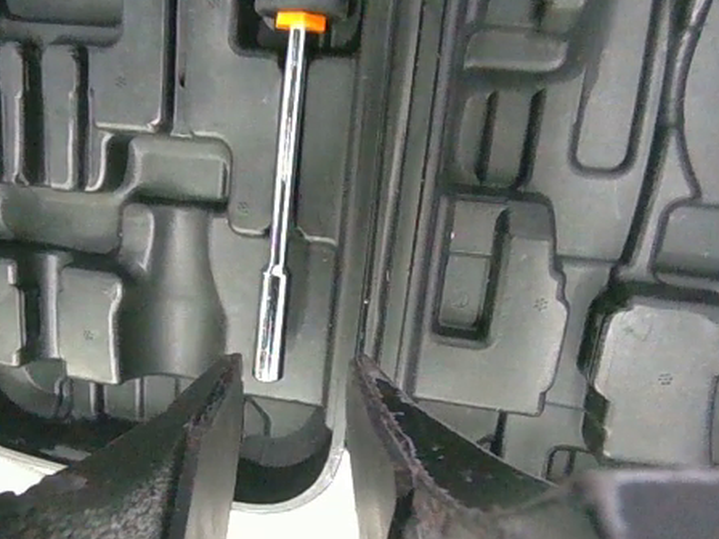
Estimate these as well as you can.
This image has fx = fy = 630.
Question: If we cropped this photo down to only its left half, would the part of the tool case at [549, 210] still be in it?
Answer: no

Question: Would rotating the camera to the right push the tool case at [549, 210] further from the centre of view?
Answer: no

